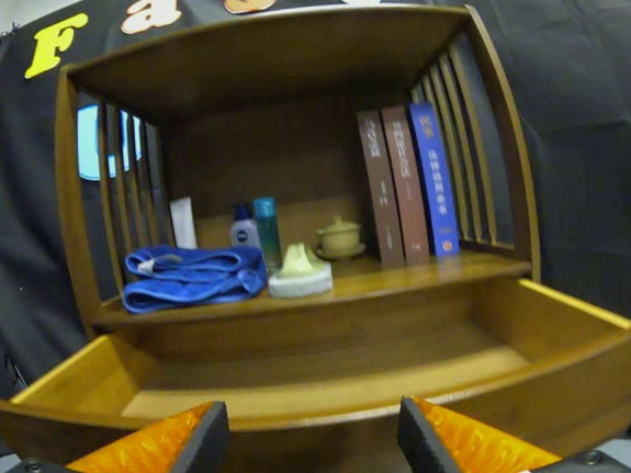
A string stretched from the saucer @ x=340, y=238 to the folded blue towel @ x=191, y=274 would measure 0.27 m.
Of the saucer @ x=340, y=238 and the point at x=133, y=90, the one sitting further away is the saucer @ x=340, y=238.
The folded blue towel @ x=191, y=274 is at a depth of 0.43 m.
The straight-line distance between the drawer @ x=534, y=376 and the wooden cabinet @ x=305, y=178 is 0.61 m.
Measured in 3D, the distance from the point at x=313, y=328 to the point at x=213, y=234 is 0.35 m.
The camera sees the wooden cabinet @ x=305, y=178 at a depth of 0.71 m.
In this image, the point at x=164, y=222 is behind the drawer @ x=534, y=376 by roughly 0.50 m.
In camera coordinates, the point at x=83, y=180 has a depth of 0.98 m.
